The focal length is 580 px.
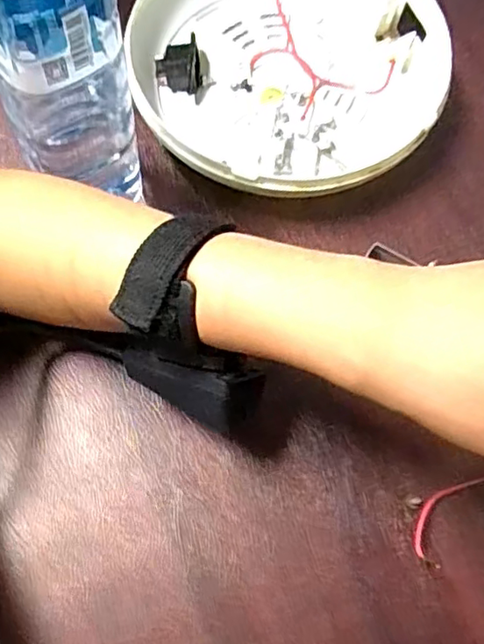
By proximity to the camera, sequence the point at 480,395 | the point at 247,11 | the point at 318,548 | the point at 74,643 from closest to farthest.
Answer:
the point at 480,395 < the point at 74,643 < the point at 318,548 < the point at 247,11

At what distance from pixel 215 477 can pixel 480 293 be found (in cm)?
17.5

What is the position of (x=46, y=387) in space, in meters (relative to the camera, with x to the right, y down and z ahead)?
(-0.116, 0.040, 0.334)

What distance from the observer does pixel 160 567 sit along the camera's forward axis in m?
0.300

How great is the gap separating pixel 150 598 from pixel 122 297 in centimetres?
16.6

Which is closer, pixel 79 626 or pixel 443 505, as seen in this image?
pixel 79 626

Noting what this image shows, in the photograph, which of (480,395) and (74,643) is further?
(74,643)

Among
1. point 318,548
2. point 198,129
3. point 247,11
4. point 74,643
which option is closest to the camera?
point 74,643

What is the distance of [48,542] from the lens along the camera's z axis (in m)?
0.298

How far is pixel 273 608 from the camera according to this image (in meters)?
0.297

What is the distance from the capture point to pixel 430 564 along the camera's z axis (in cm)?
31.4

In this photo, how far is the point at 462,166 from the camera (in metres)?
0.426

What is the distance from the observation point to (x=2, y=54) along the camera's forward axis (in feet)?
0.853

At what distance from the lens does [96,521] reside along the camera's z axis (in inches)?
12.05

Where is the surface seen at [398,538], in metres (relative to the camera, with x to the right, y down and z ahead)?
(0.086, 0.121, 0.318)

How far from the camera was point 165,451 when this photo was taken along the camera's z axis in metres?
0.326

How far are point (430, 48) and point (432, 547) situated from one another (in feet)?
1.070

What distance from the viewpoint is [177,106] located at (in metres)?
0.426

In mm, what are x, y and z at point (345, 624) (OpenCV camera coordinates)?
(55, 162, 298)

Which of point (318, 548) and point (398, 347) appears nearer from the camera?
point (398, 347)

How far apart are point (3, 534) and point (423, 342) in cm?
24.0

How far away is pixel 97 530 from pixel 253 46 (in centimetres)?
34.9

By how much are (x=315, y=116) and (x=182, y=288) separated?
227 millimetres
